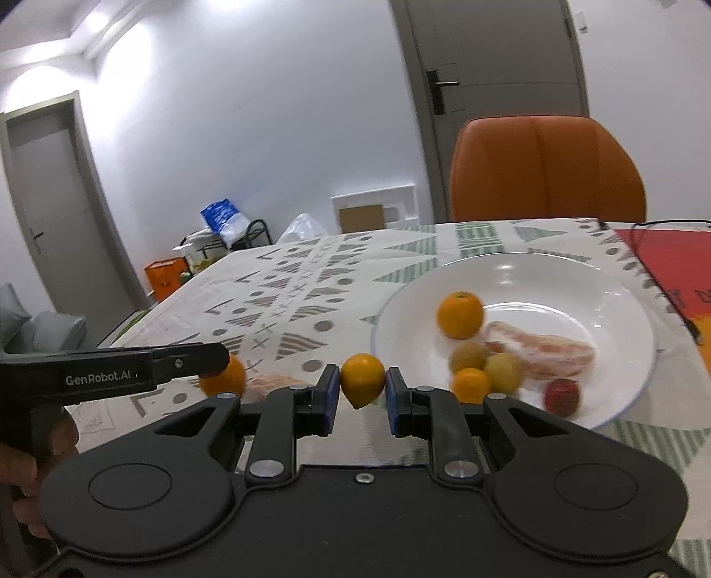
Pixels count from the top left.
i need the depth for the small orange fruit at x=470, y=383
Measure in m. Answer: 0.189 meters
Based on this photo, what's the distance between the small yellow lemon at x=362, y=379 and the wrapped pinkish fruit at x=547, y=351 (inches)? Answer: 5.5 inches
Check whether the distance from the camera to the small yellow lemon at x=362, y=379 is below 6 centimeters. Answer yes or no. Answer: no
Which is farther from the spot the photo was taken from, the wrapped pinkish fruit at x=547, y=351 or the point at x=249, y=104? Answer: the point at x=249, y=104
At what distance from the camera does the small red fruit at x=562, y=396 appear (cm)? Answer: 16.2 centimeters
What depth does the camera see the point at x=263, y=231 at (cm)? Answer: 193.0 centimeters
